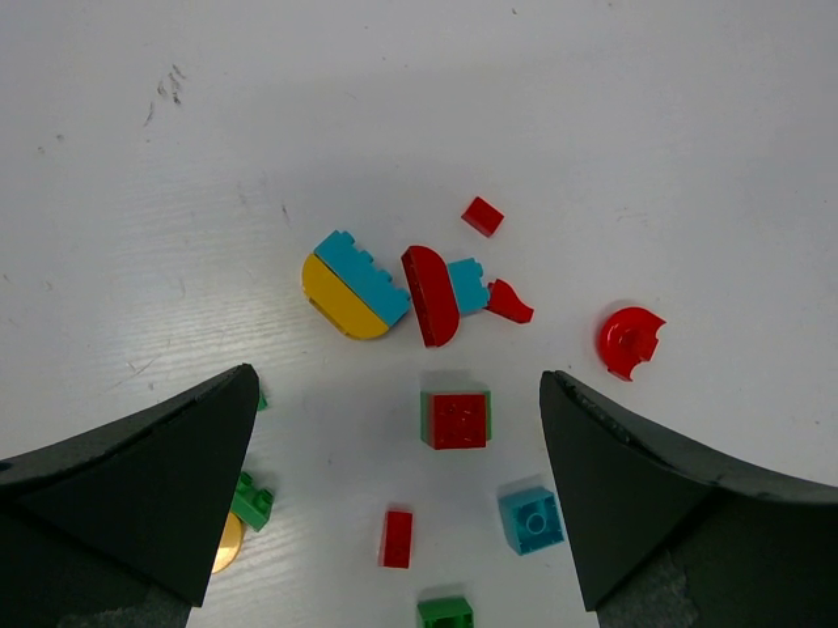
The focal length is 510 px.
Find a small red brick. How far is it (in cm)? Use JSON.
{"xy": [396, 537], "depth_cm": 31.3}
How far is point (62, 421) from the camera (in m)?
0.292
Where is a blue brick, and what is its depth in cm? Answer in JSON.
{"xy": [530, 518], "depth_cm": 32.7}
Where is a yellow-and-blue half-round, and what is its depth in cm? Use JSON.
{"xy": [351, 285], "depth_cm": 30.1}
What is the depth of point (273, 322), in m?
0.320
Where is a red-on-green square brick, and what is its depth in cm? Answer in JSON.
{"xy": [455, 419], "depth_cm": 30.2}
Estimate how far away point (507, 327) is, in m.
0.352
